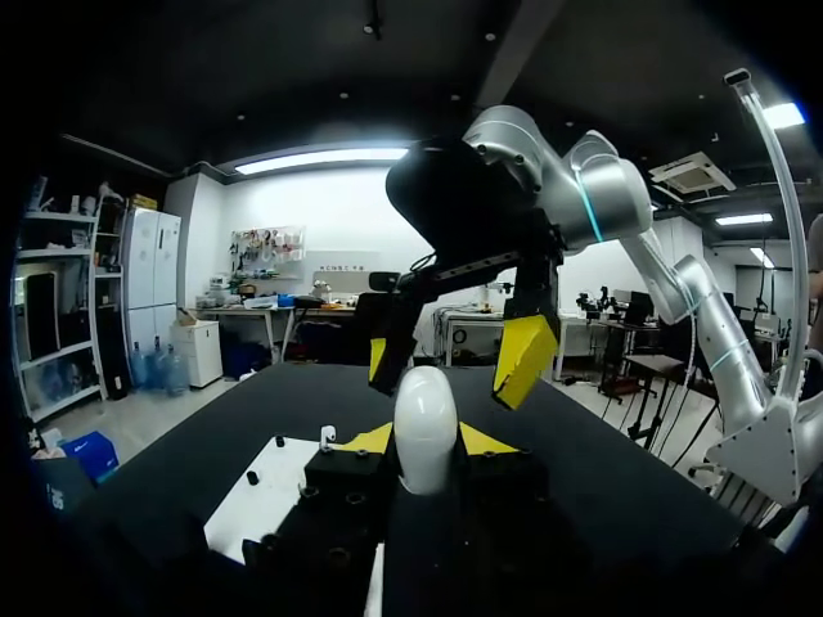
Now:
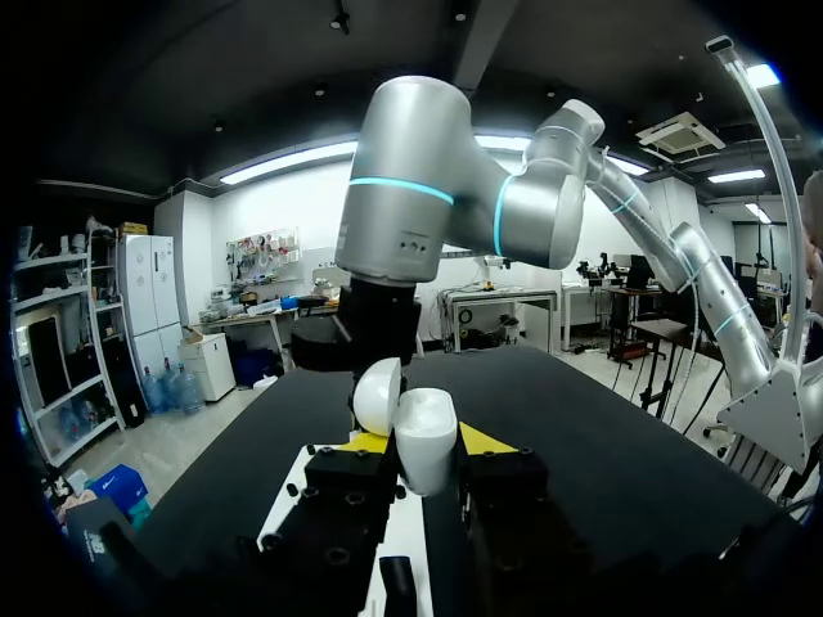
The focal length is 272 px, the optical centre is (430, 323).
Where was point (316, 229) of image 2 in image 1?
[323, 231]
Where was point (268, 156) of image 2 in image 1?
[286, 151]
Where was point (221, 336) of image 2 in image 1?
[215, 323]
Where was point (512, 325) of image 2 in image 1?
hidden
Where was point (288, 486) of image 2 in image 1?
[249, 473]
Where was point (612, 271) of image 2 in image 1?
[611, 306]
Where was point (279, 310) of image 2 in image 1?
[275, 306]
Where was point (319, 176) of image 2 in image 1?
[333, 179]
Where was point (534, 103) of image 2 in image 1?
[552, 131]
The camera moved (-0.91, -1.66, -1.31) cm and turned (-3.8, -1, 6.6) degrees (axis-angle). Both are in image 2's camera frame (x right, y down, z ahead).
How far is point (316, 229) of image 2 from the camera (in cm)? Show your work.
In image 1: (323, 231)
Lens distortion: too large to triangulate
Depth ≈ 290.6 cm
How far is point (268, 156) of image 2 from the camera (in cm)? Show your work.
In image 1: (286, 151)
Lens distortion: too large to triangulate
Depth ≈ 228.7 cm
